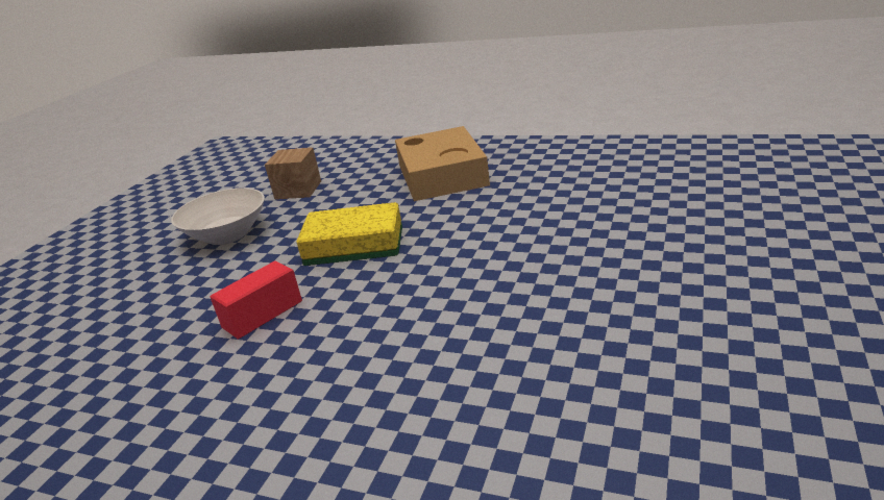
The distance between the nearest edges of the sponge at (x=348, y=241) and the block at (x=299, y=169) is 0.095 m.
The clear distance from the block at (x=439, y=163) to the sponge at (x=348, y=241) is 0.052 m.
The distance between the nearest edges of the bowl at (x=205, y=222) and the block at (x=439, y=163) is 0.143 m.
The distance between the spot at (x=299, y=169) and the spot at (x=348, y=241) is 0.165 m.
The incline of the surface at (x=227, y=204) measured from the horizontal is 51°.
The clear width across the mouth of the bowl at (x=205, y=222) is 0.085 m.
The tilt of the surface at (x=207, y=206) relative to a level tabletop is 53°.
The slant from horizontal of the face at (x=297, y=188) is 90°.
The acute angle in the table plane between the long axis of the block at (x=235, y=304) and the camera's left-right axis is 46°.
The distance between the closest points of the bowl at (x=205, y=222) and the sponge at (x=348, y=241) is 0.051 m.
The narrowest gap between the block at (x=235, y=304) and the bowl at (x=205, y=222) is 0.102 m.
